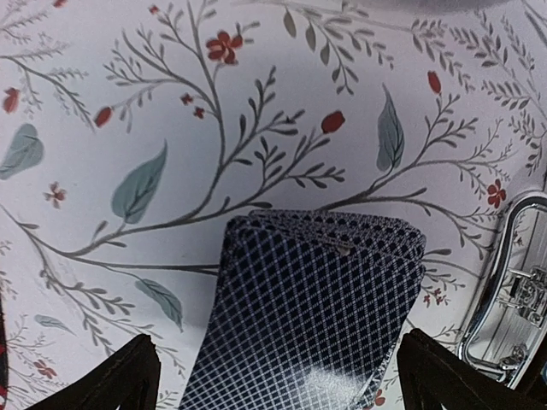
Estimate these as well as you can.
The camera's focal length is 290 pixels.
Q1. i need the depth for the spot at (481, 230)
A rough figure will do.
A1. It's 0.12m away.

Q2. Which is further into the scene, the spot at (83, 391) or the spot at (161, 38)?
A2. The spot at (161, 38) is the more distant one.

Q3. Work out which of the spot at (428, 261) and the spot at (303, 276) is closer to the camera.
A3. The spot at (303, 276) is in front.

